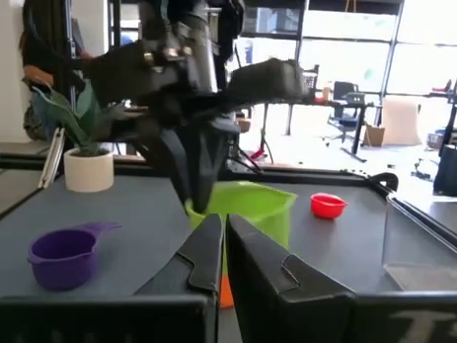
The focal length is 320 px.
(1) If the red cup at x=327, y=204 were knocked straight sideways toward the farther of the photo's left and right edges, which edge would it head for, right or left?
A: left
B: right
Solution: A
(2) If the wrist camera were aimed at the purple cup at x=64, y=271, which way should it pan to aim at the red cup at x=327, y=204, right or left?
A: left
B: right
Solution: B
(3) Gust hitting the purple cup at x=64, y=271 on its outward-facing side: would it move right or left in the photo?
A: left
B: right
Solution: B
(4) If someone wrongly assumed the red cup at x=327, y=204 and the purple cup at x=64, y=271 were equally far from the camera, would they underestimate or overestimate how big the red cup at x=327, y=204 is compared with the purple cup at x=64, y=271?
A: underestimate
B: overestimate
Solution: A
